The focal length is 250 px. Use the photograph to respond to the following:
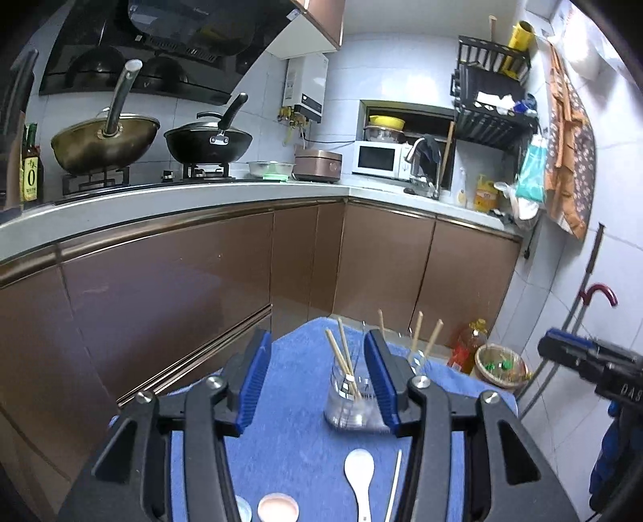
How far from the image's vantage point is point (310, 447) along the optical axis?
0.307 meters

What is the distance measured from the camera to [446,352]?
3.819ft

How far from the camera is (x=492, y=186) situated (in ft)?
3.900

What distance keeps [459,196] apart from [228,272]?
4.696 feet

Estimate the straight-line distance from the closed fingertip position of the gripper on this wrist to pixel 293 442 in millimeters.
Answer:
297

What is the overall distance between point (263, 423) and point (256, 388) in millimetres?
329

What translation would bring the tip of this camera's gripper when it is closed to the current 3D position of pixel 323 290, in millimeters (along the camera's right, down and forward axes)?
(29, 63, 1086)

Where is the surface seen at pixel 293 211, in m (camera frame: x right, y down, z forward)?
(-0.079, -0.193, 0.781)

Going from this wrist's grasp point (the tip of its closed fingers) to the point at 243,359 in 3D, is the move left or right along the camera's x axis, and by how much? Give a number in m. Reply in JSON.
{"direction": "left", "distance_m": 0.031}

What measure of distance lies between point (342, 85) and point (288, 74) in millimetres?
473

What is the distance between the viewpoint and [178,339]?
18.38 inches

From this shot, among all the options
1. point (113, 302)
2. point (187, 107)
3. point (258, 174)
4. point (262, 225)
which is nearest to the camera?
point (113, 302)

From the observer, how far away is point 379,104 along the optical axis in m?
1.478

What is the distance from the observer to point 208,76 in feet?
2.322

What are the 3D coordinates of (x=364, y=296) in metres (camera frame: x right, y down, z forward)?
(0.251, 0.137, 1.305)

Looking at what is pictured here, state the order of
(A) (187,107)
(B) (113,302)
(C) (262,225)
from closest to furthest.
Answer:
(B) (113,302) < (C) (262,225) < (A) (187,107)

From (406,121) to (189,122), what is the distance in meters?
1.469

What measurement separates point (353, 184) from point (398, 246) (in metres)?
0.748

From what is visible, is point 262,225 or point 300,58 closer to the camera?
point 262,225

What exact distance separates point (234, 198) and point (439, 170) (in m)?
1.276

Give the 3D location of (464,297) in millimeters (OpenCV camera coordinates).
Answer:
(717, 132, 1048)

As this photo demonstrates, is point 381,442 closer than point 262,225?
Yes

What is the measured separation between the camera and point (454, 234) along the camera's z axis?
995mm

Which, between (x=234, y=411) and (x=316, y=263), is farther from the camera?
(x=316, y=263)

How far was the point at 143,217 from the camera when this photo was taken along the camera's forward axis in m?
0.334

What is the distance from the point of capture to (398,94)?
52.91 inches

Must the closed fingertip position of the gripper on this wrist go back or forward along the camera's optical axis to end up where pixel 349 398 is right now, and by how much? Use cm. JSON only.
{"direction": "forward", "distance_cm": 18.1}
